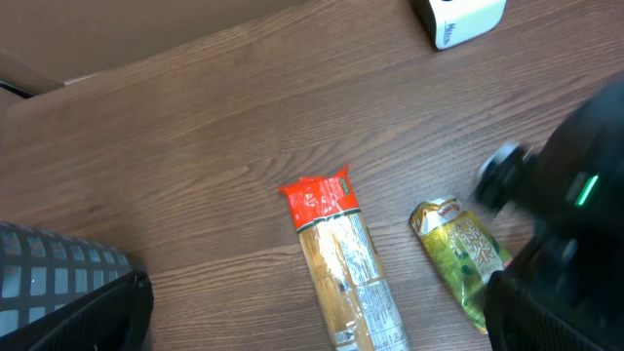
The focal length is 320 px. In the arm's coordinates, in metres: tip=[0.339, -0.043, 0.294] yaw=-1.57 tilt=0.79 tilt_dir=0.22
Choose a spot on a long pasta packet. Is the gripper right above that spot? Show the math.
Long pasta packet: pixel (358, 306)
Spot straight below the gripper: (364, 281)
Offset right in the image ≈ -0.007 m
Offset up in the image ≈ -0.026 m
Image right, in the arm's axes = (cos(yaw), sin(yaw)) = (cos(-1.57), sin(-1.57)) = (0.001, -1.000)
Image up, in the arm's axes = (-sin(yaw), cos(yaw)) = (1.000, 0.001)
Move = offset right × image right + offset up × image up = -0.007 × (0.001, -1.000) + (-0.026) × (1.000, 0.001) = (-0.026, 0.007) m
New position = tip + move = (0.339, -0.043) + (-0.026, 0.007) = (0.313, -0.036) m
Distance to move = √((-0.026)² + 0.007²) = 0.027 m
Lined up (within 0.02 m)? 0.027 ≥ 0.02, so no
